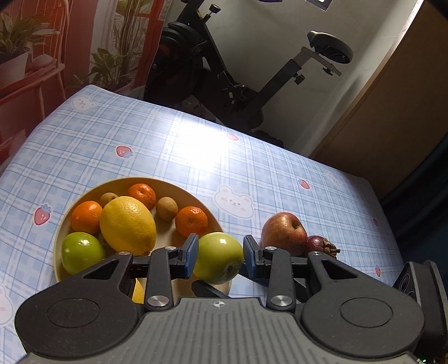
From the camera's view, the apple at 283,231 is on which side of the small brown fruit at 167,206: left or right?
right
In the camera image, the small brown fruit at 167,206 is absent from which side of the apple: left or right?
right
